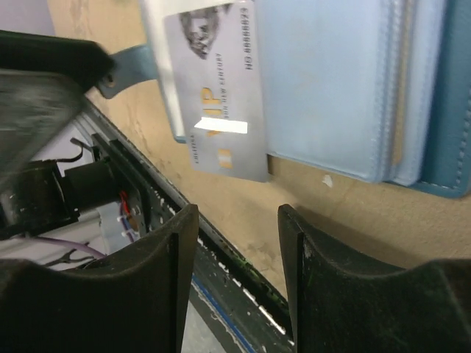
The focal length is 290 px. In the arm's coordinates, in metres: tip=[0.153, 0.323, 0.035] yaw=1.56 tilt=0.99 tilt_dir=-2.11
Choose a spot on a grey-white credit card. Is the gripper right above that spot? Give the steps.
Grey-white credit card: at (211, 40)
Spot straight below the gripper: (274, 196)
Gap right in the image ≈ -0.026 m
Gap up in the image ≈ 0.080 m
Image right, in the arm's axes = (cos(yaw), sin(yaw)) = (cos(1.56), sin(1.56)) = (0.011, 1.000)
Image up, in the arm's axes = (-sin(yaw), cos(yaw)) = (-1.000, 0.011)
Move = gap right × image right + gap up × image up = -0.026 × (0.011, 1.000) + 0.080 × (-1.000, 0.011) = (-0.080, -0.025) m
New position = tip + move = (0.153, 0.323) + (-0.080, -0.025) = (0.073, 0.298) m
Length of the move = √((-0.080)² + (-0.025)²) = 0.084 m
Lined up (within 0.02 m)? 0.084 ≥ 0.02, so no
